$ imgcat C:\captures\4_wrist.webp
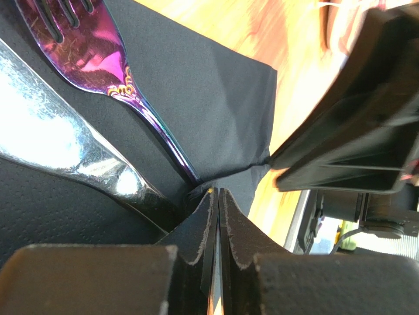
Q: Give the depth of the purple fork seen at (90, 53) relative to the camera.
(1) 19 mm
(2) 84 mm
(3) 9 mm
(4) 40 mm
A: (2)
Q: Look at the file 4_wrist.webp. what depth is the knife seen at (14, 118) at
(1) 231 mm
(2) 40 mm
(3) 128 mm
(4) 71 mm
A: (4)
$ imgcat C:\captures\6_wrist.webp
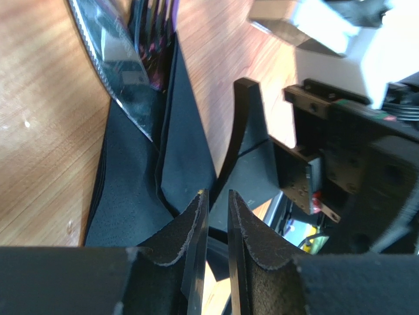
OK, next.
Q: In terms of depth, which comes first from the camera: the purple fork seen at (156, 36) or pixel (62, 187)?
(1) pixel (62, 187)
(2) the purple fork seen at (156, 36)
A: (1)
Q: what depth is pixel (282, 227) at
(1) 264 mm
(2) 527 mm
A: (2)
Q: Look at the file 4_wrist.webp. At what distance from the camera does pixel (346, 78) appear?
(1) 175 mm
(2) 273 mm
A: (1)
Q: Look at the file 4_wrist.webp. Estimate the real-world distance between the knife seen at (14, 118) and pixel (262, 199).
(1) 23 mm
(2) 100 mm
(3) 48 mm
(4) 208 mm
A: (4)
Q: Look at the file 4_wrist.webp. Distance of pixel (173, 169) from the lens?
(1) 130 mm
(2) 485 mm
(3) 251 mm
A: (1)
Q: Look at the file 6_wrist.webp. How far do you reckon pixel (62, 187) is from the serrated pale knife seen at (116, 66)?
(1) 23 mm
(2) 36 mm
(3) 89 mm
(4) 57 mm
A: (4)
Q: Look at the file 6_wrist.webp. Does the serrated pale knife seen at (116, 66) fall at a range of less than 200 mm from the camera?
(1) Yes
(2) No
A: (1)
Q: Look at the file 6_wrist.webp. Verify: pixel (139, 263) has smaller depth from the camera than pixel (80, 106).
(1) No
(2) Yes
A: (2)
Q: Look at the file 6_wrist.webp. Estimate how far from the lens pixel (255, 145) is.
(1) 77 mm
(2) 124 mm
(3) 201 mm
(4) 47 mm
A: (3)
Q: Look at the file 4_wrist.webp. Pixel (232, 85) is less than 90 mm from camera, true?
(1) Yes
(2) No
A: (2)
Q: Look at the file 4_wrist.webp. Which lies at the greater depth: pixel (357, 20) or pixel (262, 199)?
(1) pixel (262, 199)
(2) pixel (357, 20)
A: (2)
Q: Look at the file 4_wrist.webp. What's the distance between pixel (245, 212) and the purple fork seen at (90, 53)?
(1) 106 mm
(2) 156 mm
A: (2)
